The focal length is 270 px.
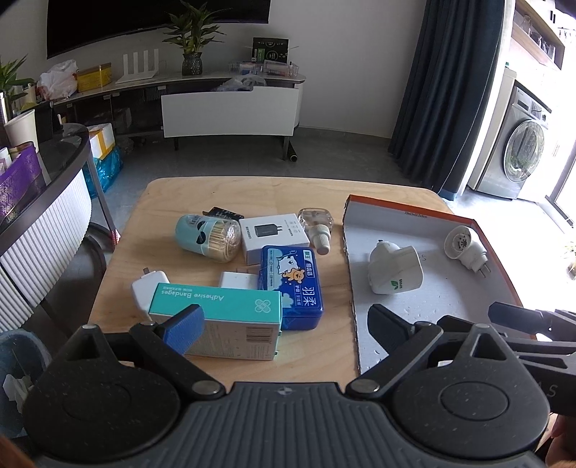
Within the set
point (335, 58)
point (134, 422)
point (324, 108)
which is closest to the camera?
point (134, 422)

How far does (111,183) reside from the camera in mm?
1056

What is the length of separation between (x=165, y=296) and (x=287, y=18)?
153.0 centimetres

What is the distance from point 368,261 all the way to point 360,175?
43.89 inches

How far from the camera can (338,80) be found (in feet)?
4.426

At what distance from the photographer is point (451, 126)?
1.036 meters

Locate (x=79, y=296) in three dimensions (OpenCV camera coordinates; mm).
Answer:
(-621, 151, 620)

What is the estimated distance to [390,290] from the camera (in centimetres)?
27.4

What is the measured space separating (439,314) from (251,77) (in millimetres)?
1147

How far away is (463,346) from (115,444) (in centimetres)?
9.9

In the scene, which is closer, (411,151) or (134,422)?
(134,422)

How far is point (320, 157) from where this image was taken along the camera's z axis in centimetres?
141.4

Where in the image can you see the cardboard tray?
(413, 212)

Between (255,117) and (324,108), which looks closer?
(255,117)

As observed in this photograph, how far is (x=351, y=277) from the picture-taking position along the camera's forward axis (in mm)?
308

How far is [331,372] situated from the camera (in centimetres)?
22.1

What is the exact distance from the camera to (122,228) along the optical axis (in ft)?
2.840

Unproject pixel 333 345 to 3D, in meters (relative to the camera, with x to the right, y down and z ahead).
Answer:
(0.045, 0.094, 0.243)
